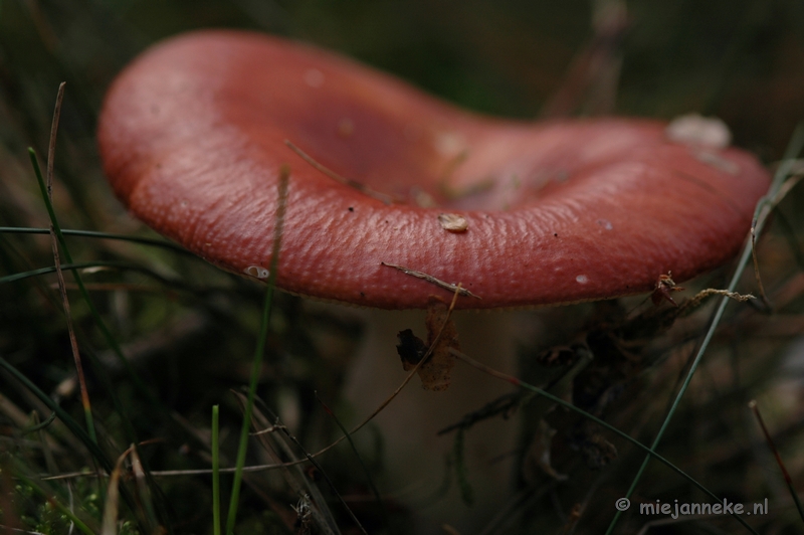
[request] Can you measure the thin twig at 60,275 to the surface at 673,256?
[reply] I'd say 0.077 m.
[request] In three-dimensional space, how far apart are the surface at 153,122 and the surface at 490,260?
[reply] Straight line: 0.052 m.
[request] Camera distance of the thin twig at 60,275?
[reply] Estimated at 0.094 m.
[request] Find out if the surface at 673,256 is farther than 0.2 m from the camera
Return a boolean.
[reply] false
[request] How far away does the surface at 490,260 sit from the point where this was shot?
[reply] It's 0.087 m away.
